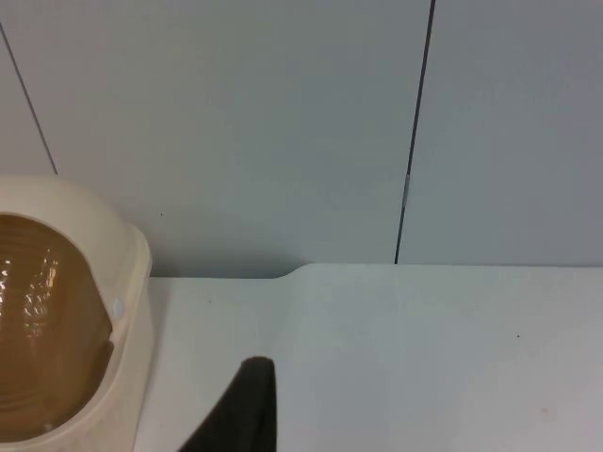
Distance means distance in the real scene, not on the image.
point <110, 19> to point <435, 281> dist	467 mm.
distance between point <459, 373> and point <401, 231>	180 mm.
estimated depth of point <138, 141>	613 mm.
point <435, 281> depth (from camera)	722 mm.
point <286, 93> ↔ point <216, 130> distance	87 mm.
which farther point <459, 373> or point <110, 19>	Point <459, 373>.
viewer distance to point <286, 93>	564 mm.
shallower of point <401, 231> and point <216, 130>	Point <216, 130>.
